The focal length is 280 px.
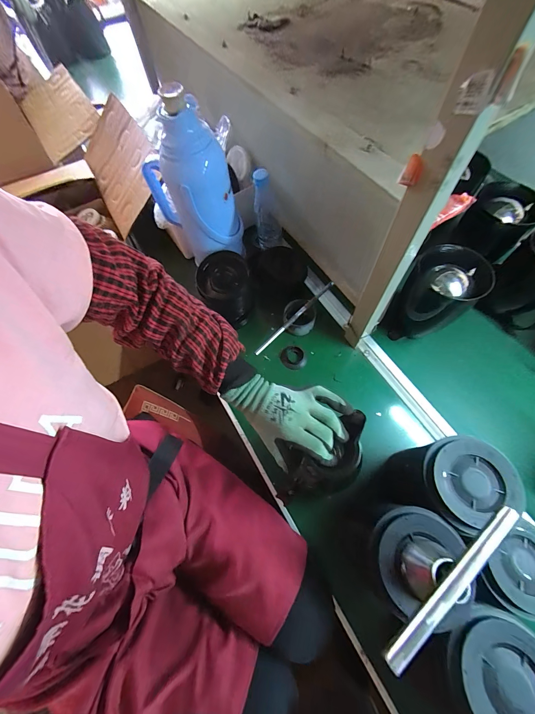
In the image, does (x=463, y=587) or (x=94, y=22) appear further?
(x=94, y=22)

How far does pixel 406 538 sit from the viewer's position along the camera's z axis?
13.66 inches

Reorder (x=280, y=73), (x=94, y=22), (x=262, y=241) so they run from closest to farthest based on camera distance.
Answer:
(x=280, y=73) < (x=262, y=241) < (x=94, y=22)

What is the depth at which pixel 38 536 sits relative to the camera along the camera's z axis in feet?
0.608

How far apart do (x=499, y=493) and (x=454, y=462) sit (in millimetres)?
57

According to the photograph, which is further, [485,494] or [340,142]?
[340,142]

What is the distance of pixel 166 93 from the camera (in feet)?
1.339

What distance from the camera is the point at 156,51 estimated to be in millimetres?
702

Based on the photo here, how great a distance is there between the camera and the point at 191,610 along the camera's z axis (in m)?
0.433

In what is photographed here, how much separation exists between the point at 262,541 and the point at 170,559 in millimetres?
138

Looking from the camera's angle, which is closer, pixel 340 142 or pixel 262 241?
pixel 340 142

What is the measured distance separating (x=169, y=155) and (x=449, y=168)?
0.433 metres

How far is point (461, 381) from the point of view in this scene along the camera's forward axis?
60.4 centimetres

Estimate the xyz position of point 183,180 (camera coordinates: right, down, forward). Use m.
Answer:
(-0.153, -0.321, 0.507)

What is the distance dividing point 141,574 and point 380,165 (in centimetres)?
67.1

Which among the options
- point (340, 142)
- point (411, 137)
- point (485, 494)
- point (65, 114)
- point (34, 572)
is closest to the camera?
point (34, 572)

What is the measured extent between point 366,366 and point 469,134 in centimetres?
44.6

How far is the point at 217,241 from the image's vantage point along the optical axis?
63.6 centimetres

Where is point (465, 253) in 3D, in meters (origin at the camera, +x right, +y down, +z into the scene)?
(0.349, -0.183, 0.490)

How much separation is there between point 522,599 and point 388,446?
0.258 metres

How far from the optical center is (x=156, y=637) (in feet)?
1.309

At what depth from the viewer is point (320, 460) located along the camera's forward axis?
375mm

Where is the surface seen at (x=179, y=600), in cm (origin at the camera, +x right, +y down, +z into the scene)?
(-14.0, 38.8, 44.4)
